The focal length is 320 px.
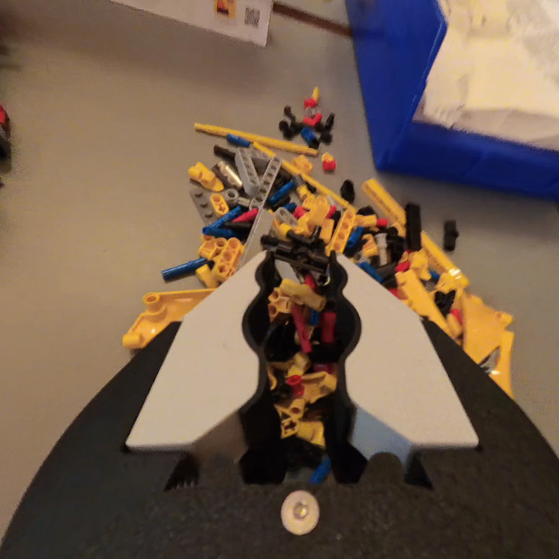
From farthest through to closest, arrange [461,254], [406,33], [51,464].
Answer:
[461,254], [406,33], [51,464]

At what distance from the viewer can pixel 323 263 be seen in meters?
0.15

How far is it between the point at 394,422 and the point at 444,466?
0.037 feet

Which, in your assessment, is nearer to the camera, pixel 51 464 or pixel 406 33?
pixel 51 464

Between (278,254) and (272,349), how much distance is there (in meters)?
0.04

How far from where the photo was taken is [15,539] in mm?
52

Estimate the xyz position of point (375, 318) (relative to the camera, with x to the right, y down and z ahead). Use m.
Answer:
(0.028, 0.012, 0.093)

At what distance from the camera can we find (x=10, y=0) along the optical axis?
25.1 cm

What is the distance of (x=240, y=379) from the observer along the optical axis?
7.7 centimetres

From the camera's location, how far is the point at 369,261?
189 millimetres

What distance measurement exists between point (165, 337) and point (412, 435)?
0.07 metres

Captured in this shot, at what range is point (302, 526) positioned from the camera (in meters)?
0.05

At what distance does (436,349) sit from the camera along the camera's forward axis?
0.08 meters

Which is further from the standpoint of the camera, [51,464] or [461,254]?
[461,254]

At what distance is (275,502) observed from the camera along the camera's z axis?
50 mm

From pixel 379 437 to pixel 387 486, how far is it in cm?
1.4

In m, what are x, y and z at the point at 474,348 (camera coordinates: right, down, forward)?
(0.114, 0.040, 0.178)

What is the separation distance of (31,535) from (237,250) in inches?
5.44

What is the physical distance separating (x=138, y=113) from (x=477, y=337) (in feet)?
0.85

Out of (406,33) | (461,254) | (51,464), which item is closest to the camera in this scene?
(51,464)

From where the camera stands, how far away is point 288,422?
0.495 feet

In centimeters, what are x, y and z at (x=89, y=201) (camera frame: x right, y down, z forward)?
(-10.6, -4.3, 19.3)
